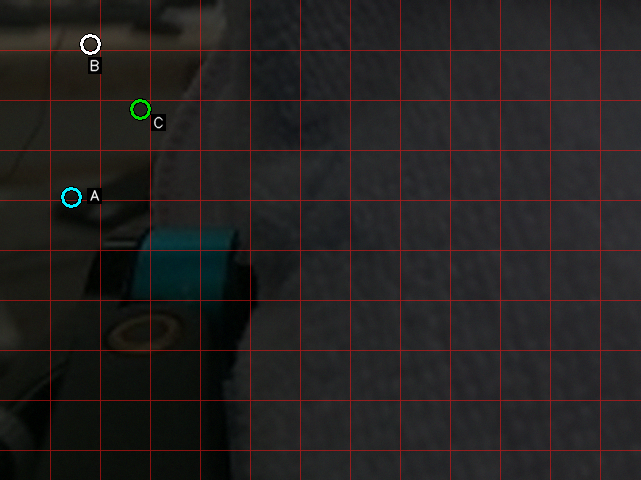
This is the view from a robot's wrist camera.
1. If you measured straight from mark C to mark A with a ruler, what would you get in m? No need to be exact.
0.6 meters
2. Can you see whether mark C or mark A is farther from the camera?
mark A
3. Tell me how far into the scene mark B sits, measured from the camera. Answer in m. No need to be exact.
1.5 meters
